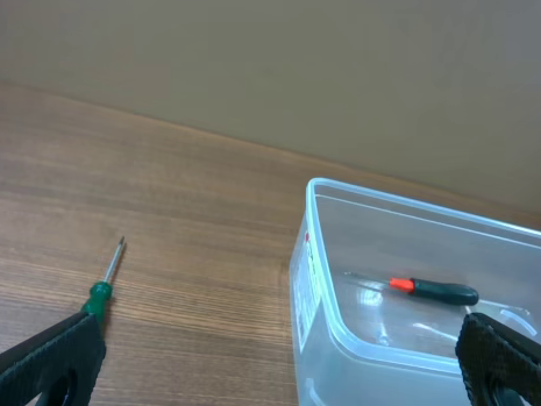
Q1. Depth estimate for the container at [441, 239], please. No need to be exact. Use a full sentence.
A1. In camera coordinates, the container has a depth of 37 cm.

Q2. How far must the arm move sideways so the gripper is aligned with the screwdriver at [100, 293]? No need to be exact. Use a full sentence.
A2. Measured sideways from the fingers, the position of the screwdriver at [100, 293] is 13 cm left.

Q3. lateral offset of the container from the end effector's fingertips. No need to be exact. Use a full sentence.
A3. The lateral shift required before the jaws line up with the container is 16 cm right.

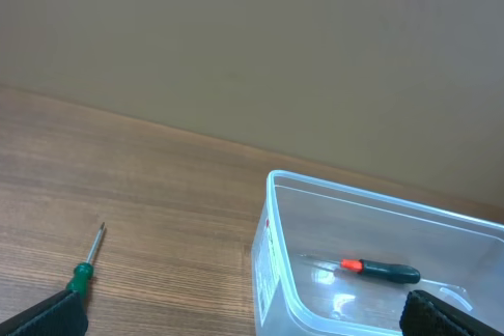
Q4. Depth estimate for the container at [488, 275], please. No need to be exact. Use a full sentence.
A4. In camera coordinates, the container has a depth of 40 cm.

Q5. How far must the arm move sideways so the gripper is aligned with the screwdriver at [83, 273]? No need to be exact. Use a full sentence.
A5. Measured sideways from the fingers, the position of the screwdriver at [83, 273] is 13 cm left.

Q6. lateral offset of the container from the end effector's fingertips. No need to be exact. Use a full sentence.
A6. The lateral shift required before the jaws line up with the container is 29 cm right.

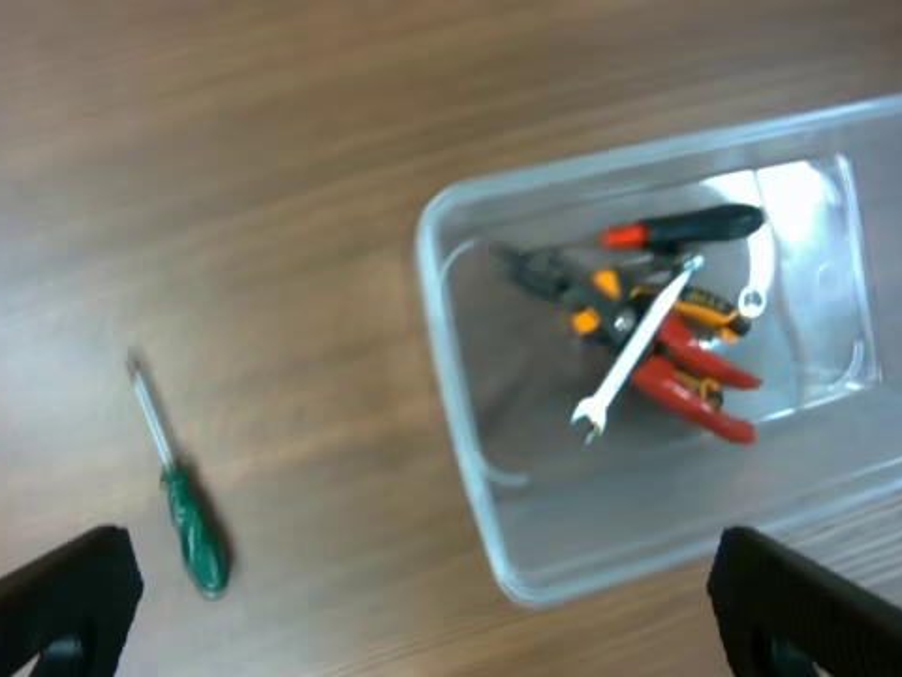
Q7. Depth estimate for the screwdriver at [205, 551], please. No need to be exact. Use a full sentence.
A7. In camera coordinates, the screwdriver at [205, 551] has a depth of 32 cm.

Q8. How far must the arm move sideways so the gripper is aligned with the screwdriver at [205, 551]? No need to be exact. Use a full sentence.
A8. Measured sideways from the fingers, the position of the screwdriver at [205, 551] is 12 cm left.

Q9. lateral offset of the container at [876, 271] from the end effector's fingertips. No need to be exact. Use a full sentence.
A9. The lateral shift required before the jaws line up with the container is 29 cm right.

